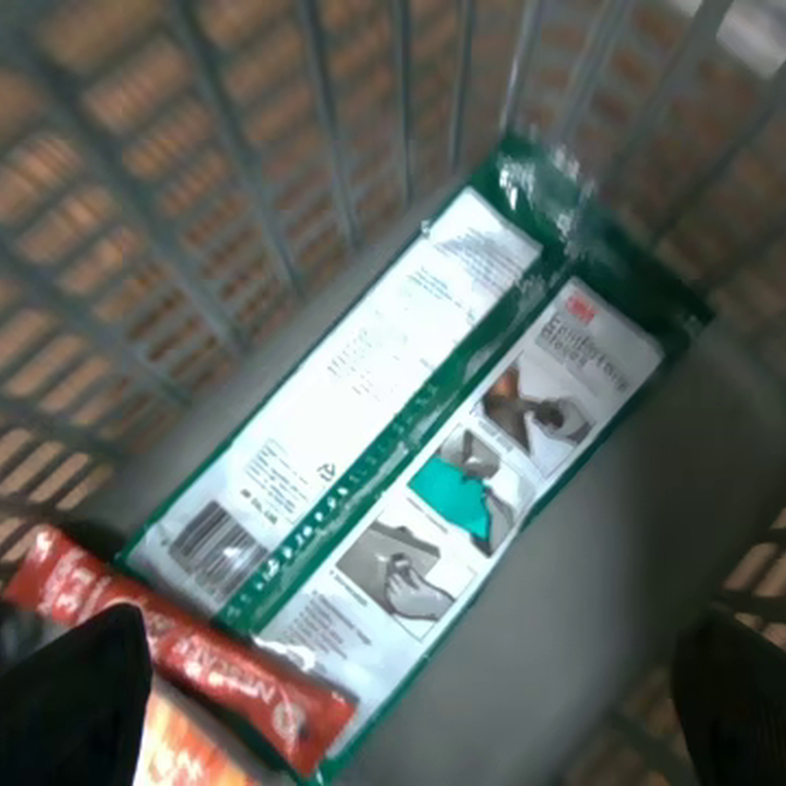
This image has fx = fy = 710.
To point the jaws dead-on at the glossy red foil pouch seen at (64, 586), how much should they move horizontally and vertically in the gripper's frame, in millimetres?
146 millimetres to the left and 135 millimetres down
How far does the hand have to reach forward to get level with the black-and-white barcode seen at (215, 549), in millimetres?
185 millimetres
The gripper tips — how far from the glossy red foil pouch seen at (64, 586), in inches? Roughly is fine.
10 inches
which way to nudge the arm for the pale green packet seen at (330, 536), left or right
left
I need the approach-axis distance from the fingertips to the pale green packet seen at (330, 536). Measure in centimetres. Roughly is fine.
19 centimetres
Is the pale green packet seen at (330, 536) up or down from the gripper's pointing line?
down
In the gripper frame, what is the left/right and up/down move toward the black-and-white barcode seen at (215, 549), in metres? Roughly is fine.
0.09 metres to the left and 0.13 metres down
